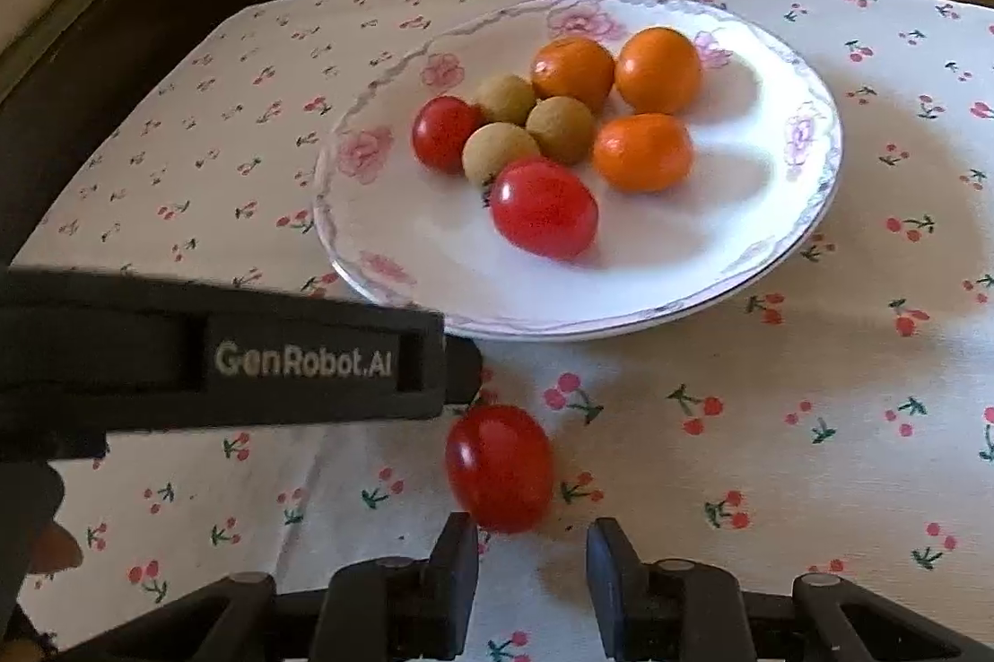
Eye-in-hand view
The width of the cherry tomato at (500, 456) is 2.8 cm.
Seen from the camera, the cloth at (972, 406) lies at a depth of 16.8 cm.
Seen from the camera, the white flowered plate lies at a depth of 23.1 cm.
